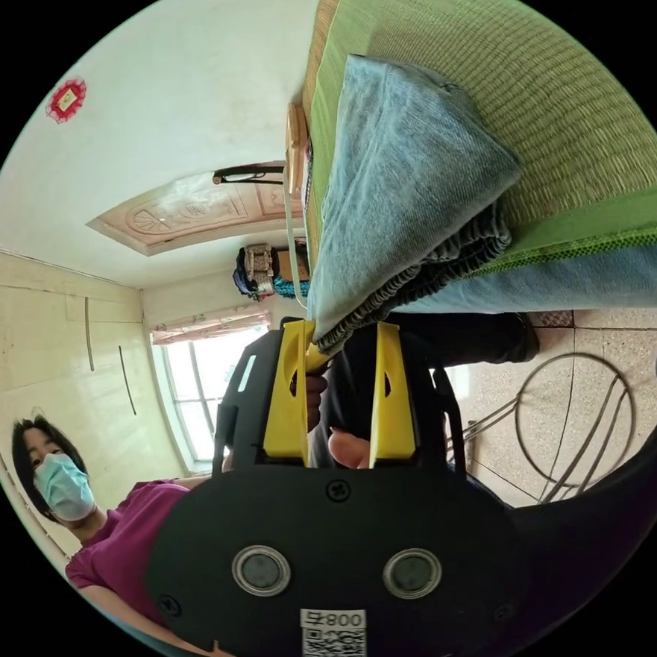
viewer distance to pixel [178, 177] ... 1.016 meters
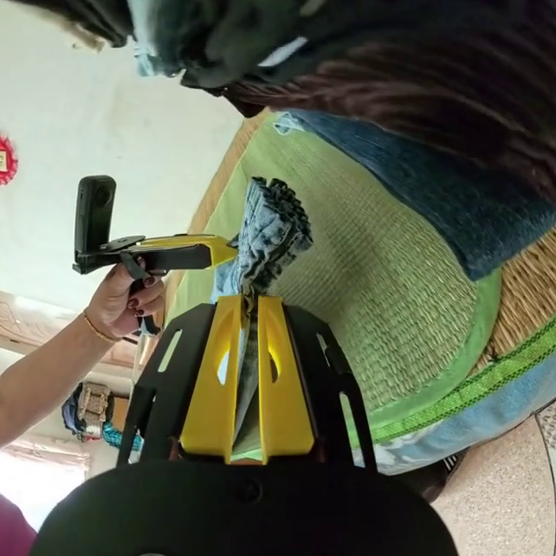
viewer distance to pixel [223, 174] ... 0.916 meters
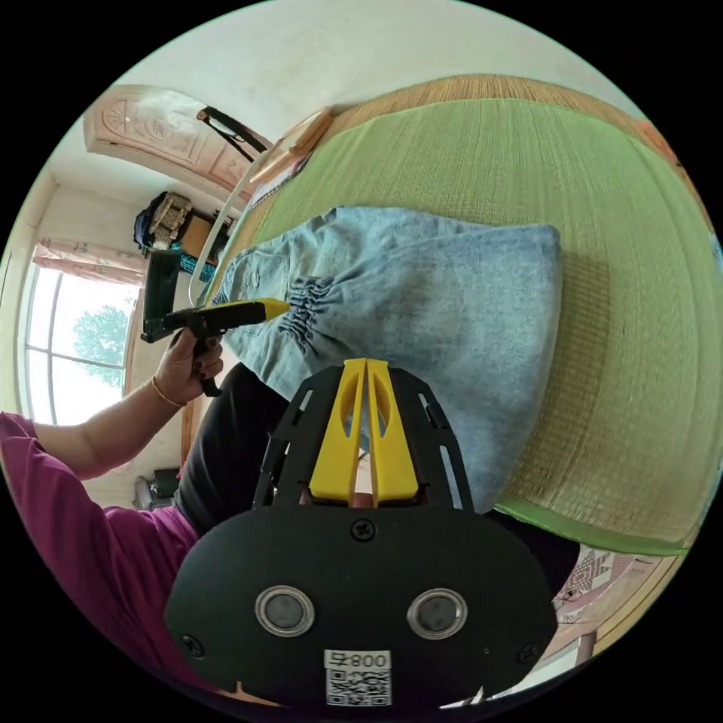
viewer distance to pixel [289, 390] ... 0.312 meters
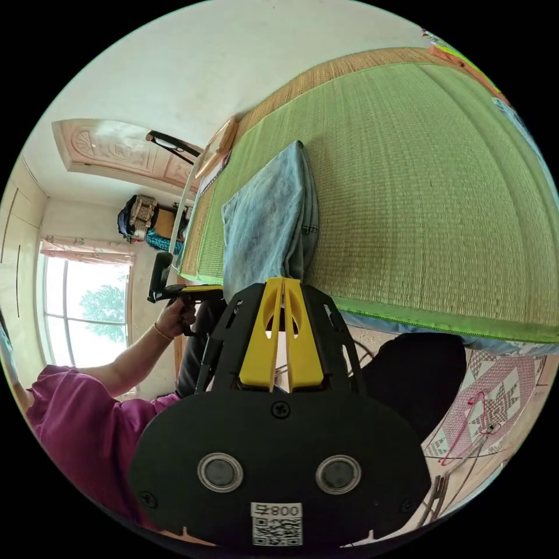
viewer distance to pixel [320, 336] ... 0.076 meters
